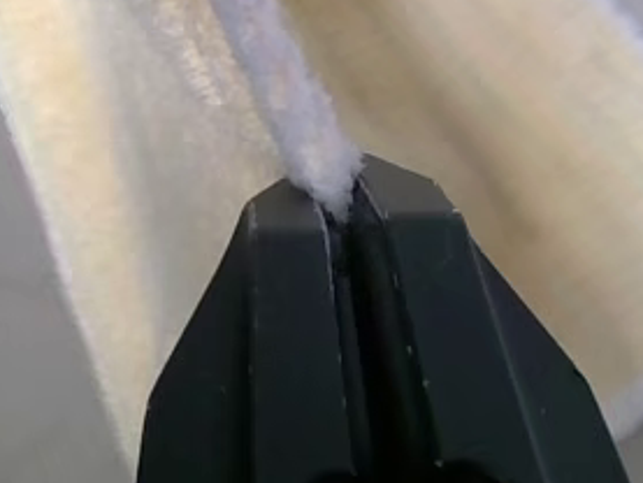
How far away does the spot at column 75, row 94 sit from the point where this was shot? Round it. 7 inches
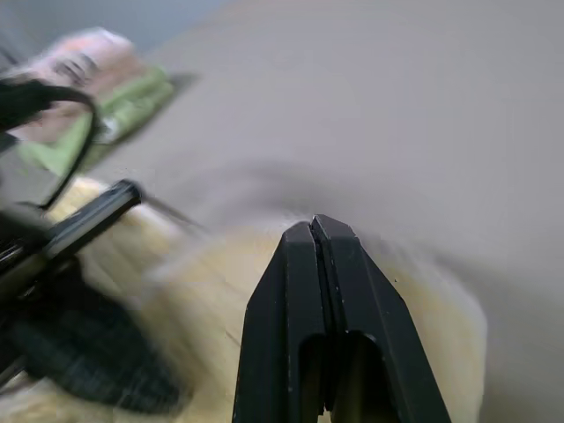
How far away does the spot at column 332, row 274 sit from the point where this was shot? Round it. 3 inches
